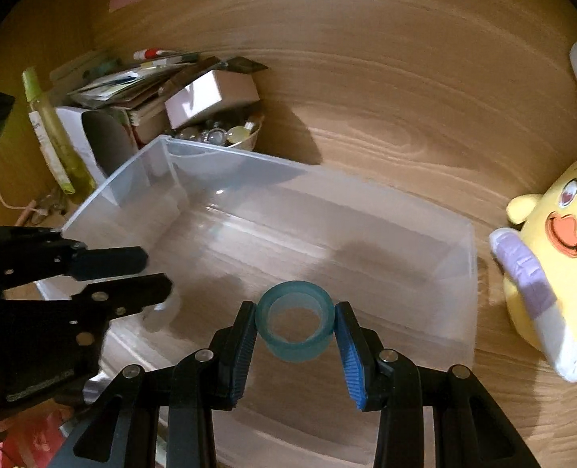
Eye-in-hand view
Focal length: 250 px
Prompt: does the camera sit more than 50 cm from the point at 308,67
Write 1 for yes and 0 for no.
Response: 0

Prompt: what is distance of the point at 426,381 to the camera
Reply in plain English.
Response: From where the picture was taken, the point at 426,381 is about 6.4 cm away.

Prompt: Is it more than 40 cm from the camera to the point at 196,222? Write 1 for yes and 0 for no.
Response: 0

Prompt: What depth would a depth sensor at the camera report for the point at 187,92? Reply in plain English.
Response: The point at 187,92 appears at a camera distance of 19.7 cm.

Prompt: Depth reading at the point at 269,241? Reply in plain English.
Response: From the lens, the point at 269,241 is about 21.3 cm away.

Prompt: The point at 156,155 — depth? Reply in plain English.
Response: The point at 156,155 lies at roughly 19.1 cm from the camera.

